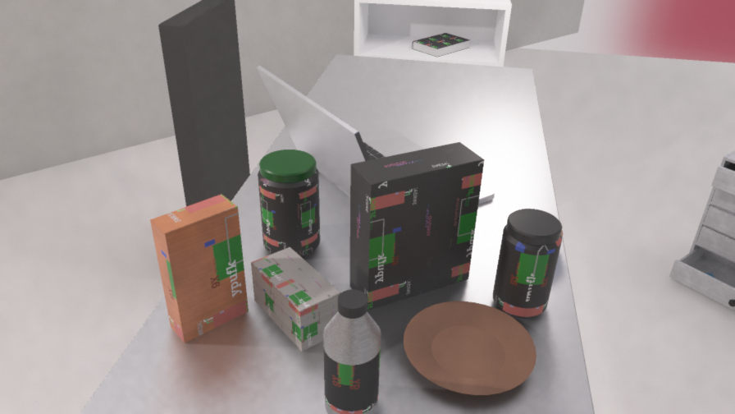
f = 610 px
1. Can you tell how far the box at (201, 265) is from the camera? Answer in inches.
29.1 inches, roughly.
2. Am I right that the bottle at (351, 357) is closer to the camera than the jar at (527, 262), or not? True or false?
true
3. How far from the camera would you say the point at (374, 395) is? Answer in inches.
About 26.2 inches.
